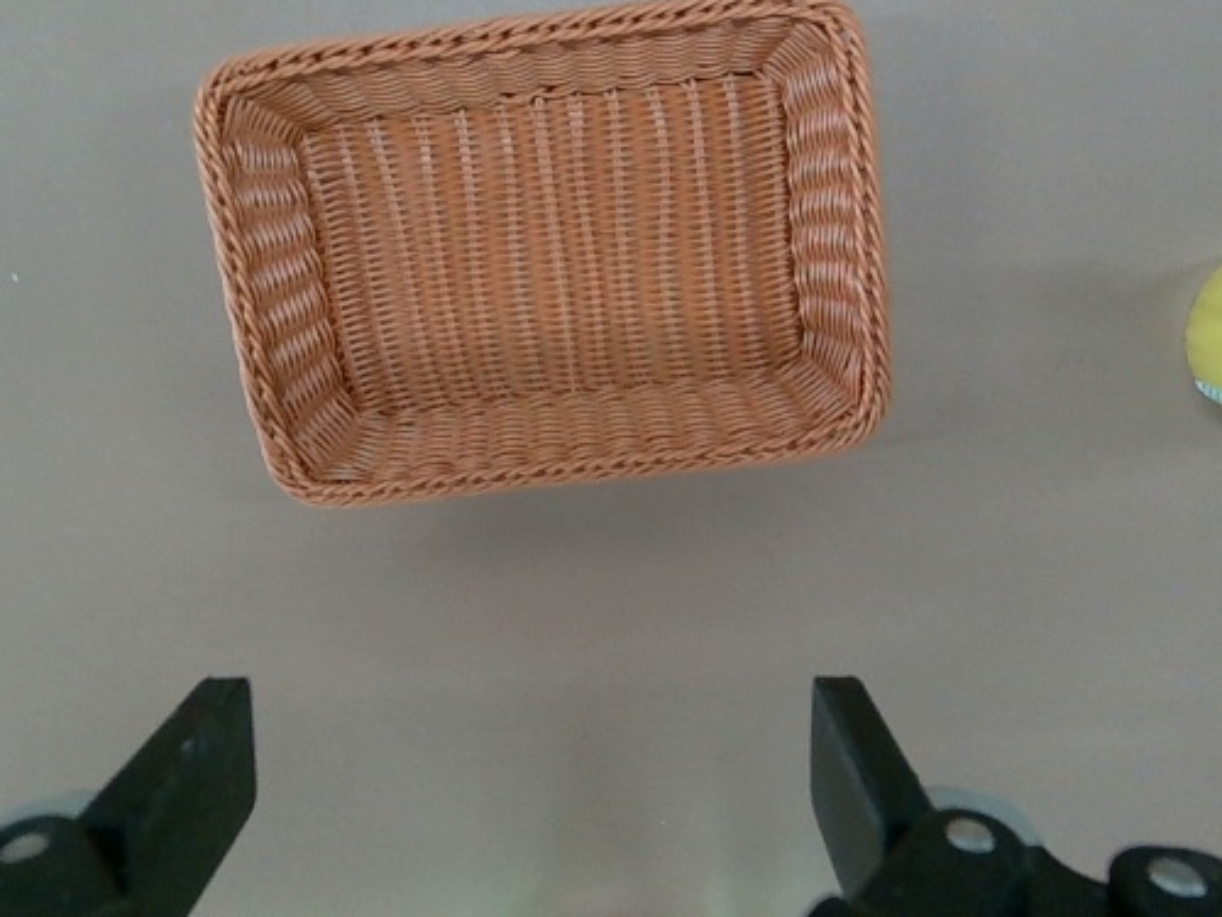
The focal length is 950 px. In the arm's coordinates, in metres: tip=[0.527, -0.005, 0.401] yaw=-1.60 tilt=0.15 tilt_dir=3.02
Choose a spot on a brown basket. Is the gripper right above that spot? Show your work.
Brown basket: at (568, 245)
Spot straight below the gripper: (584, 288)
Error right in the image ≈ -0.010 m
Error up in the image ≈ 0.025 m
Image right, in the arm's axes = (cos(yaw), sin(yaw)) = (cos(-1.60), sin(-1.60)) = (-0.029, -1.000)
Image up, in the arm's axes = (-sin(yaw), cos(yaw)) = (1.000, -0.029)
Move = error right * image right + error up * image up = -0.010 * (-0.029, -1.000) + 0.025 * (1.000, -0.029) = (0.025, 0.009) m
Goal = tip + move = (0.527, -0.005) + (0.025, 0.009) = (0.552, 0.004) m
Distance to move = sqrt(0.025^2 + 0.009^2) = 0.027 m
Lined up (within 0.02 m)? 0.027 >= 0.02, so no
